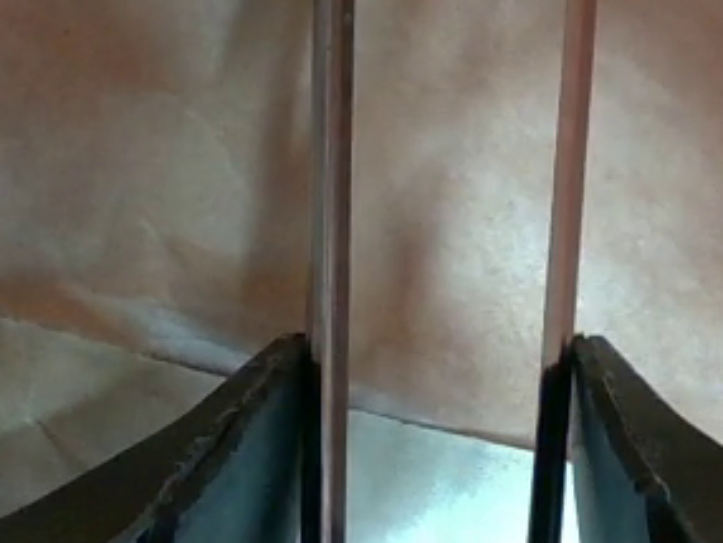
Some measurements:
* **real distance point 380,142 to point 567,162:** 6.6 cm.
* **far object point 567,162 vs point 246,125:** Point 567,162.
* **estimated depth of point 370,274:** 19.7 cm.
